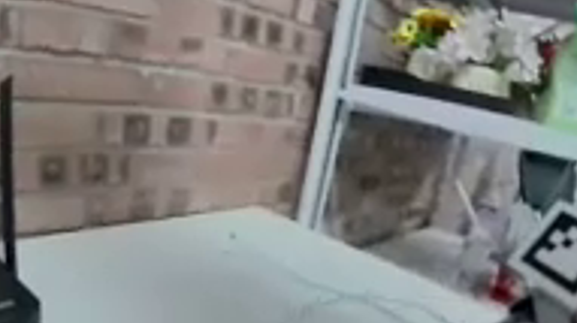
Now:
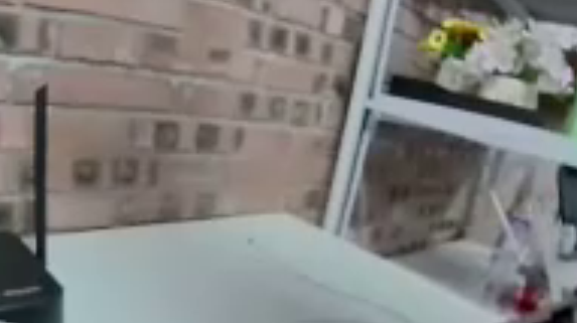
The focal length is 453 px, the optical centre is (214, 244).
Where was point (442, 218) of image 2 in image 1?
[409, 207]
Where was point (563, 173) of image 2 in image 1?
[525, 160]
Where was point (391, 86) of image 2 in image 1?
[362, 76]
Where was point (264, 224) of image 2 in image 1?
[242, 220]
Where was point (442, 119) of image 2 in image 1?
[415, 108]
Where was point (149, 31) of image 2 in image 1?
[117, 19]
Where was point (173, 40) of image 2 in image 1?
[142, 29]
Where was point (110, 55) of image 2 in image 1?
[75, 45]
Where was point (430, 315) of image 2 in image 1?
[415, 307]
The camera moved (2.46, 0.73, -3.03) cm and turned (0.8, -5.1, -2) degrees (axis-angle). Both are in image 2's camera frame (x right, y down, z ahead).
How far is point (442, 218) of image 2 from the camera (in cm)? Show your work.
Match in image 1: (409, 207)
Lens distortion: too large to triangulate
Depth: about 138.8 cm
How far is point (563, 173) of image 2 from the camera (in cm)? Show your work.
Match in image 1: (525, 160)
Lens distortion: too large to triangulate
Depth: about 168.3 cm
